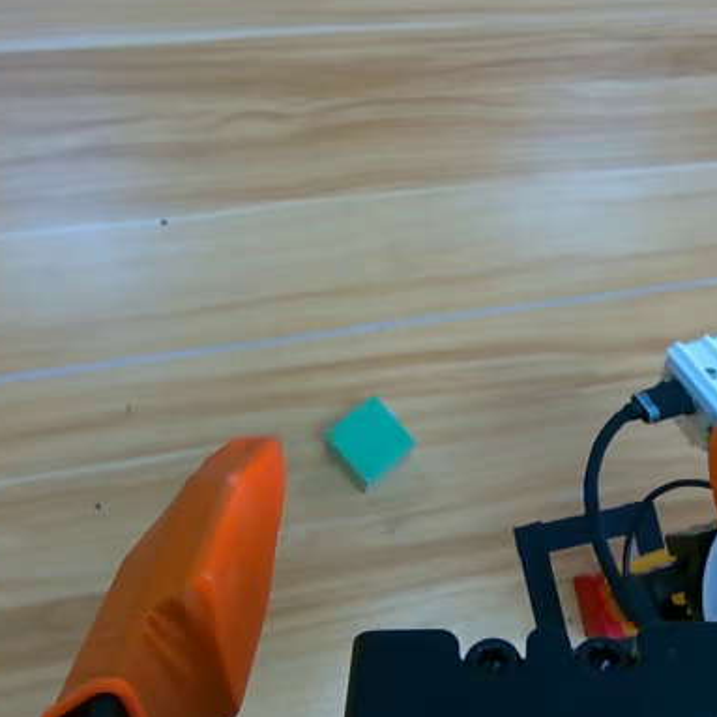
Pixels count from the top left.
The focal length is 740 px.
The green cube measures 44 mm across.
